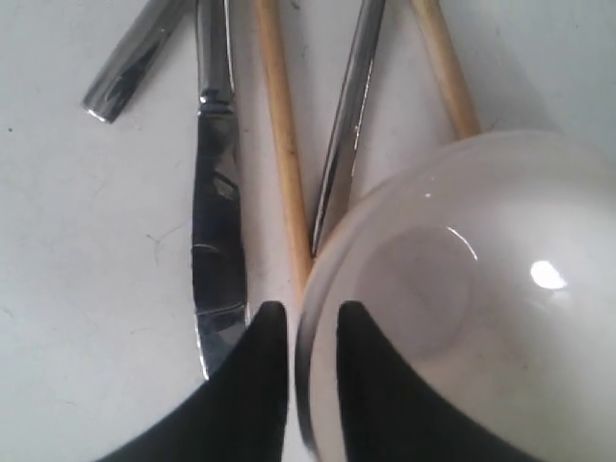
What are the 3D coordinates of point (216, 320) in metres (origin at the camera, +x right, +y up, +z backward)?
(-0.027, -0.033, -0.144)

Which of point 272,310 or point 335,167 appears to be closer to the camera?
point 272,310

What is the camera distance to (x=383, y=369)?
8.4cm

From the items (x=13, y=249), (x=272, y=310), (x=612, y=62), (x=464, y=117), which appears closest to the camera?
(x=272, y=310)

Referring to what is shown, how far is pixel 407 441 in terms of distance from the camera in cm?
6.3

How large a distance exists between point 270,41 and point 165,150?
44 mm

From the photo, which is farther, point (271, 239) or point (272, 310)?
point (271, 239)

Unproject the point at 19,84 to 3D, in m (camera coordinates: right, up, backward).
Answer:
(-0.076, 0.033, -0.126)

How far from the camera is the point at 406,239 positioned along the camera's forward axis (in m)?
0.151

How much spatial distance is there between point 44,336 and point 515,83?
6.66 inches

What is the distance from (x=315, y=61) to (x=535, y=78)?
8.1cm

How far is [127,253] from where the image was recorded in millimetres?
137

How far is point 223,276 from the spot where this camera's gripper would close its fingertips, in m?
0.037

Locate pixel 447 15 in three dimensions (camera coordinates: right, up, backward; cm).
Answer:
(4.6, 6.4, -15.8)

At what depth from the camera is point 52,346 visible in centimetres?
13.4

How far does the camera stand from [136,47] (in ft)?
0.426

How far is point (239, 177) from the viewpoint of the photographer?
0.466 ft

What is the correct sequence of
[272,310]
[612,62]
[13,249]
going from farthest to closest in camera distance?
1. [612,62]
2. [13,249]
3. [272,310]

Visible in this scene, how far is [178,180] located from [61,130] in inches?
1.31

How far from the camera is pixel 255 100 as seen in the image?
142 millimetres

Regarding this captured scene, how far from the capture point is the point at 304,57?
0.145 m

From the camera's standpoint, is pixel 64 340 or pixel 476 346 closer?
pixel 64 340

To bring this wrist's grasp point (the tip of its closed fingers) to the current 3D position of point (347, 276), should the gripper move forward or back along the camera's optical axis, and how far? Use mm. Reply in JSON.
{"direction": "forward", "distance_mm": 25}

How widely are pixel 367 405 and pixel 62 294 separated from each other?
98 millimetres

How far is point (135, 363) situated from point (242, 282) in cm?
3.8

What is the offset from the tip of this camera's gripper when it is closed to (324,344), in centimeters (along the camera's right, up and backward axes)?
(0.4, -0.6, -1.5)

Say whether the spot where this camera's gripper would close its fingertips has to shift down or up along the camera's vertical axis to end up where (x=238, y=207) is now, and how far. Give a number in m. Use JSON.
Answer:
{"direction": "up", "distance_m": 0.033}
